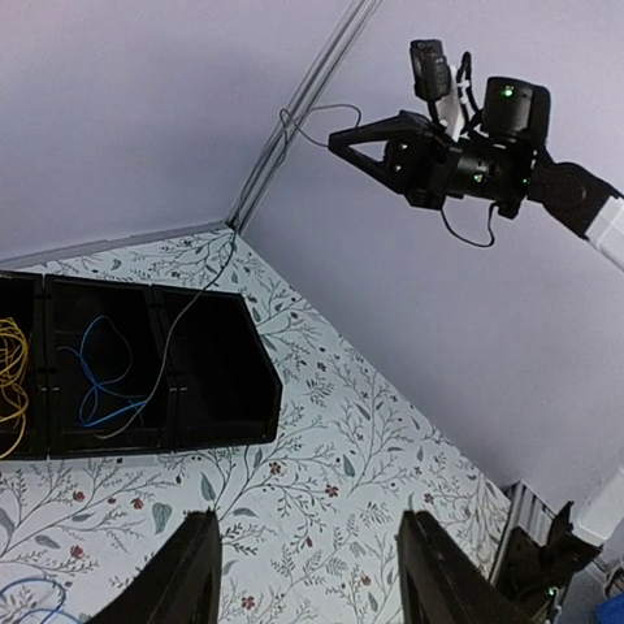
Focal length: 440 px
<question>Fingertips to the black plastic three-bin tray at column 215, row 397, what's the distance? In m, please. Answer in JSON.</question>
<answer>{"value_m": 0.429}</answer>
